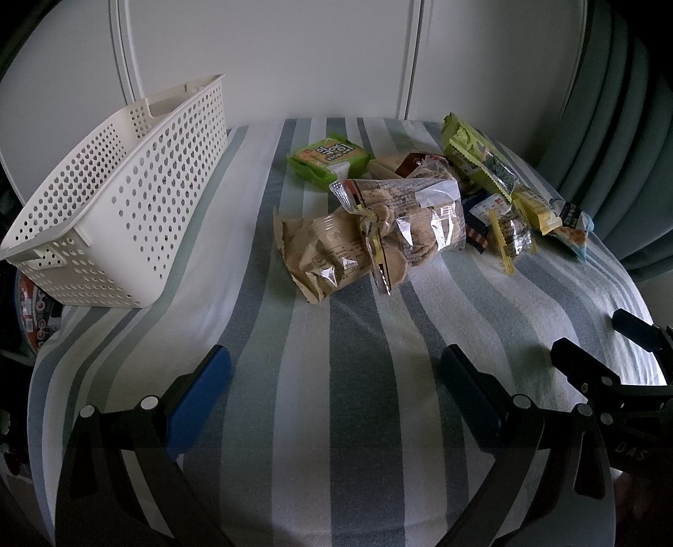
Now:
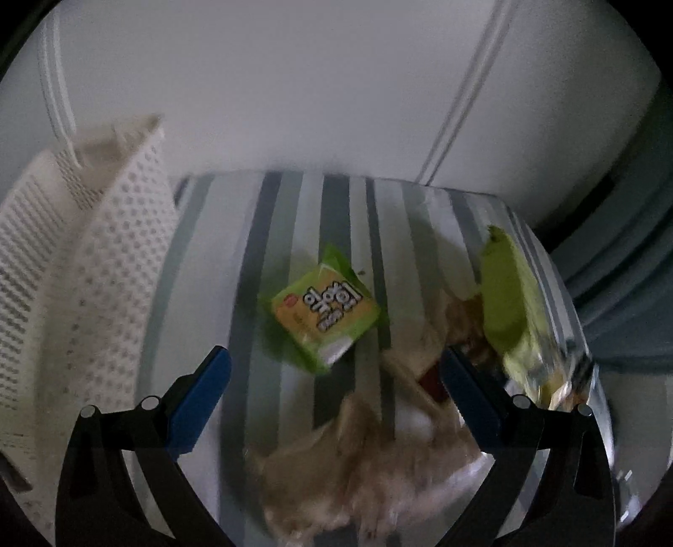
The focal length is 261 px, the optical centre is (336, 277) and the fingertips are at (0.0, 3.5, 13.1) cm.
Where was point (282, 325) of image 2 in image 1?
[303, 160]
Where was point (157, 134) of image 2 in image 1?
[216, 85]
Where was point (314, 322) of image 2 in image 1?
[323, 157]
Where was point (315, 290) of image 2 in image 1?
[323, 147]
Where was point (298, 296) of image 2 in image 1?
[312, 149]
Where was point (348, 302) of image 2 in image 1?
[345, 150]
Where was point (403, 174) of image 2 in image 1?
[385, 114]
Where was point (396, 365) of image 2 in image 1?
[379, 165]
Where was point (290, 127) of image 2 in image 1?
[299, 88]
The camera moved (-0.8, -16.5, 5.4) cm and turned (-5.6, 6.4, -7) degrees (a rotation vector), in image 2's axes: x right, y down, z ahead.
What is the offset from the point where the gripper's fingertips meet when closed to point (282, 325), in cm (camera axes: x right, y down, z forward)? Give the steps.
In image 1: (303, 160)
Lens distortion: small
Without the rotation = (303, 160) rotated by (5.6, -6.4, 7) degrees = (288, 120)
Parallax in y = 120 − 325 = -205 px
Pixels from centre = 120 − 277 = -157 px
Depth = (focal length × move down − pixels from centre × move ahead) ÷ parallax = (261 × (-16.5) − (-157) × 5.4) ÷ (-205) = (-4306.5 − (-847.8)) ÷ (-205) = -3458.7 ÷ (-205) = 16.9 cm
Right of the camera = (x − centre x) × depth ÷ focal length = (282 − 336) × 16.9 ÷ 261 = -3.5 cm
Down from the camera = (y − centre y) × depth ÷ focal length = (325 − 277) × 16.9 ÷ 261 = 3.1 cm
Offset = (right, down, depth) − fingertips = (-3.5, 3.1, 16.9) − (0.0, 3.5, 13.1) = (-3.5, -0.4, 3.8) cm
Between the fingers? no
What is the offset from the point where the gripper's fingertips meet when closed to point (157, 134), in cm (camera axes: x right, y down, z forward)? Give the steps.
In image 1: (216, 85)
Lens distortion: too large to triangulate
Estimated depth ≈ 13.7 cm
Right of the camera ≈ -13.3 cm
Down from the camera ≈ -10.6 cm
Offset = (right, down, depth) − fingertips = (-13.3, -10.6, 13.7) − (0.0, 3.5, 13.1) = (-13.3, -14.1, 0.6) cm
Between the fingers? no
